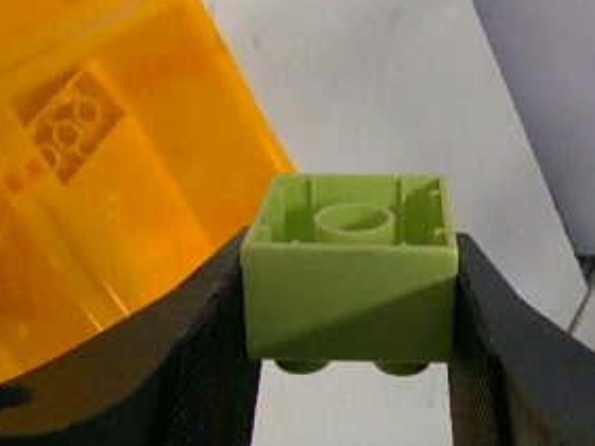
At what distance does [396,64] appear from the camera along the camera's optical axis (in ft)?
1.987

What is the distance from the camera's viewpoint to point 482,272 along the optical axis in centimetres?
12.1

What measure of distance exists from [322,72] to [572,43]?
286 millimetres

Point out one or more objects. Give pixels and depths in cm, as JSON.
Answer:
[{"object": "lime green lego", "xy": [350, 270], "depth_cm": 11.1}]

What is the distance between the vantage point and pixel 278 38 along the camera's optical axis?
51.8 cm

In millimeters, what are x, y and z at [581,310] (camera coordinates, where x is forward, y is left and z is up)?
(765, -269, -83)

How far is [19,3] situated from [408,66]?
1.030 feet

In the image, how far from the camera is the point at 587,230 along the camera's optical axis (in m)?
0.809

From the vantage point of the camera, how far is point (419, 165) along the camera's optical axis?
61.3 centimetres

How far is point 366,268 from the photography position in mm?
111

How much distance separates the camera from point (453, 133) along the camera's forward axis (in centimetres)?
65.3

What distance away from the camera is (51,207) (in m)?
0.312

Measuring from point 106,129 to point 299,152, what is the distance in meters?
0.141

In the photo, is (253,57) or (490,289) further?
(253,57)

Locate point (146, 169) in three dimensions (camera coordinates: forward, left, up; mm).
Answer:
(434, 77, 28)

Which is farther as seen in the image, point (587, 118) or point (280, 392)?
point (587, 118)

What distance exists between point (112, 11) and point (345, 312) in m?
0.259

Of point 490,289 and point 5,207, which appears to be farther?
point 5,207
